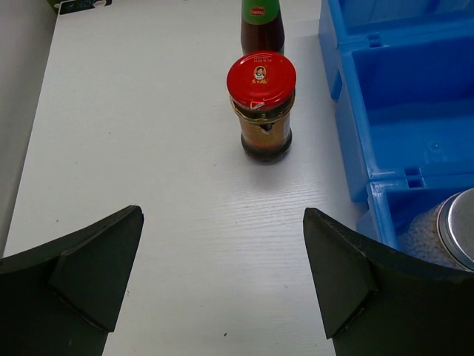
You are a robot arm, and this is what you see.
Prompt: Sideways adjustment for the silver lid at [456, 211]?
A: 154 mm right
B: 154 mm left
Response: A

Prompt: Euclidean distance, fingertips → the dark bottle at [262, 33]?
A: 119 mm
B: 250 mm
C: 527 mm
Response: B

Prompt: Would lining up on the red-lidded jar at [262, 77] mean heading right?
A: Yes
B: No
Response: A

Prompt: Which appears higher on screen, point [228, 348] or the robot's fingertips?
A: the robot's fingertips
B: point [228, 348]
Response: A

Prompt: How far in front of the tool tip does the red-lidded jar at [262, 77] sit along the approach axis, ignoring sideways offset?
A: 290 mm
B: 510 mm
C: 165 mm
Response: C

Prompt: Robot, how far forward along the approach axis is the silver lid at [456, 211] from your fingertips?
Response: 24 mm.

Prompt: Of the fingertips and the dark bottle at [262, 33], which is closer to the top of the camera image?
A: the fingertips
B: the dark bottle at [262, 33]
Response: B

